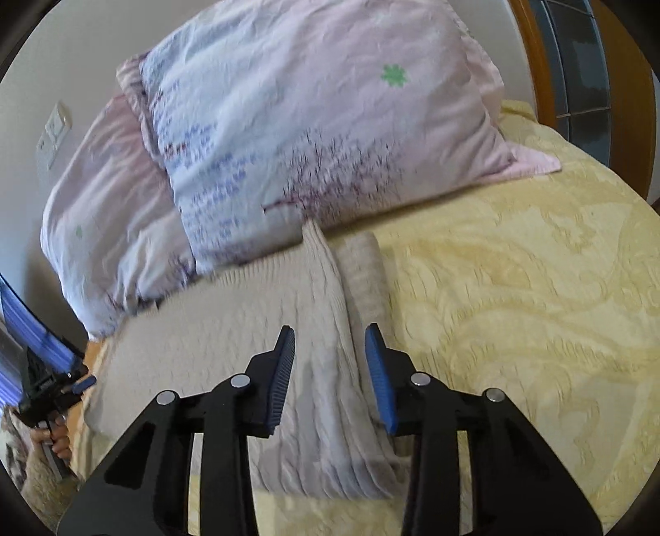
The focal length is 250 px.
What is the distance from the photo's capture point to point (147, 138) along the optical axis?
0.839 feet

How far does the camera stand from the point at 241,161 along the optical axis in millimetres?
221

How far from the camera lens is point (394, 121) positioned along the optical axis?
0.18 metres

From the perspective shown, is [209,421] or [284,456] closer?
[209,421]

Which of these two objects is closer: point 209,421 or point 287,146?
point 209,421

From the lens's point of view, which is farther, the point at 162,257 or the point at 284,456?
the point at 162,257

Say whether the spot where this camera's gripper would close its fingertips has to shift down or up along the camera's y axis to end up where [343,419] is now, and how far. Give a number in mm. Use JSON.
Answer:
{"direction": "down", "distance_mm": 44}

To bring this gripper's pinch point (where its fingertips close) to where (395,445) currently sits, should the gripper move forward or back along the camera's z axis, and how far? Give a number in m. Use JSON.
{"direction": "back", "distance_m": 0.021}

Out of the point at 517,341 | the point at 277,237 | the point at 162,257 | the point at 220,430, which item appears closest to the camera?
the point at 220,430

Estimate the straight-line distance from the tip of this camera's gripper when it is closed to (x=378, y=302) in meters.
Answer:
0.05

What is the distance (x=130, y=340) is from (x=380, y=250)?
0.43 m

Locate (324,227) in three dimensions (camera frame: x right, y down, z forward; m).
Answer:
(-0.005, -0.043, 0.261)

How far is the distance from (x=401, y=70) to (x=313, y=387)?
25.5 centimetres

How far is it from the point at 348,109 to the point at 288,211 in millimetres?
112

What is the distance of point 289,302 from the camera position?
21.8cm

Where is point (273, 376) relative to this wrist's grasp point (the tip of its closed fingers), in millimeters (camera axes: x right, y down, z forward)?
(-21, 2, -45)

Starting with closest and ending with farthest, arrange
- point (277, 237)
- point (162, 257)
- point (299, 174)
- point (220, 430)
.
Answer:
point (220, 430) → point (299, 174) → point (277, 237) → point (162, 257)

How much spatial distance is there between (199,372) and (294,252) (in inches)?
6.34

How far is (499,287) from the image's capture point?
148mm

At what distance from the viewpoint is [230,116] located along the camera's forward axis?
0.662 feet

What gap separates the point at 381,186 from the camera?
0.22 meters

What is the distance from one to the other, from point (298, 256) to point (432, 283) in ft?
0.45

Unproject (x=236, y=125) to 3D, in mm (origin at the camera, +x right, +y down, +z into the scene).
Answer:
(-88, -137, 203)

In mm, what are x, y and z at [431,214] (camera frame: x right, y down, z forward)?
(97, -51, 224)

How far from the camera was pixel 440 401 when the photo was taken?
0.216ft

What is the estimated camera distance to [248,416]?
0.07 m
